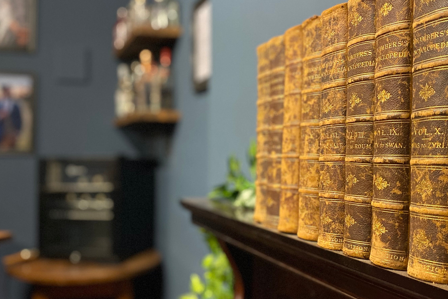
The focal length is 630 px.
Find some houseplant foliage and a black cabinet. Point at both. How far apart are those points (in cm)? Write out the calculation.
Houseplant foliage: pixel (218, 264), depth ~ 155.2 cm
Black cabinet: pixel (95, 208), depth ~ 264.0 cm
Gap in the image plane ~ 53.2 cm
Depth gap = 264.0 - 155.2 = 108.8 cm
Distance = sqrt(gap in the image plane**2 + depth gap**2) = sqrt(53.2**2 + 108.8**2) = 121.1 cm
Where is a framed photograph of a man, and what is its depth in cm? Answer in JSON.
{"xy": [0, 112], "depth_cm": 291.5}
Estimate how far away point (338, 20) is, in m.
0.963
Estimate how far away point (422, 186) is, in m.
0.843
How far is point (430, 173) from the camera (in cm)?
83.7
